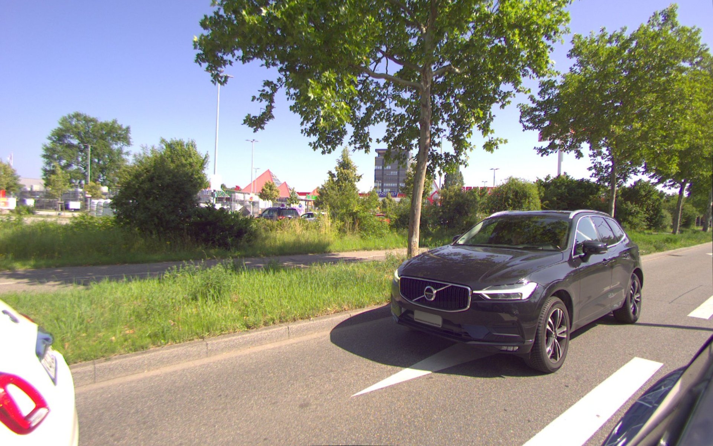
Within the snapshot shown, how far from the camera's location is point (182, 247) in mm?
12445

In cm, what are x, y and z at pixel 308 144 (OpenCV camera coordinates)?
(-120, -200, 1025)

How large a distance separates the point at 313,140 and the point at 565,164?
80.9m

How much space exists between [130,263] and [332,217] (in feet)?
30.9

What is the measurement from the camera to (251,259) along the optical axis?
11862 mm

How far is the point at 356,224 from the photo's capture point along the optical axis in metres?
18.6

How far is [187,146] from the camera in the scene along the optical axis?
1264 inches

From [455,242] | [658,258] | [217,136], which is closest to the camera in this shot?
[455,242]

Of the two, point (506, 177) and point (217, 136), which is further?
point (217, 136)

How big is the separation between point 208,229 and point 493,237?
10.1m

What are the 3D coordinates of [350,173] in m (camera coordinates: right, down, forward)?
(-0.10, -3.13, 26.38)

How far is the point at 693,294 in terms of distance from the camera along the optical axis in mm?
7512

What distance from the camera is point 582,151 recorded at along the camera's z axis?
20.8 meters

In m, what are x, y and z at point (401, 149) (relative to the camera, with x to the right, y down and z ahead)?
(1.72, -2.28, 12.68)

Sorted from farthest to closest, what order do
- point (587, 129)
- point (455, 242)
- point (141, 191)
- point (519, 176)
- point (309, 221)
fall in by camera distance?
point (519, 176)
point (309, 221)
point (587, 129)
point (141, 191)
point (455, 242)

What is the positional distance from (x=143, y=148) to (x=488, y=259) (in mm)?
13035

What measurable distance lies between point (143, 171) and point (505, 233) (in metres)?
12.1

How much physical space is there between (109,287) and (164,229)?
6.90m

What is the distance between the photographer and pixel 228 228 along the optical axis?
43.8 feet

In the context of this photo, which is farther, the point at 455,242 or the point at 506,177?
the point at 506,177

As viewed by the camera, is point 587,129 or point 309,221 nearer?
point 587,129

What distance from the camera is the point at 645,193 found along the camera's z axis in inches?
1838

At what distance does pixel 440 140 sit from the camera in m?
11.1
